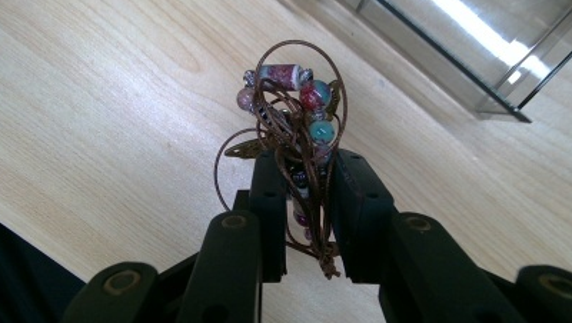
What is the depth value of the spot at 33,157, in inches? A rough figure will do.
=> Somewhere near 6 inches.
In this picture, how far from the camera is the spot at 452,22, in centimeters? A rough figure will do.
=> Roughly 14 centimeters from the viewpoint.
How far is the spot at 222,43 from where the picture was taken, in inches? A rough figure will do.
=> The depth is 6 inches.
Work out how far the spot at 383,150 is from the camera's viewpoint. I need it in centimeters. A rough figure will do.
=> Its depth is about 15 centimeters.
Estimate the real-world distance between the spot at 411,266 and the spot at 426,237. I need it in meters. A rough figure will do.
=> 0.01 meters or so.
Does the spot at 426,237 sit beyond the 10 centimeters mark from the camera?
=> no
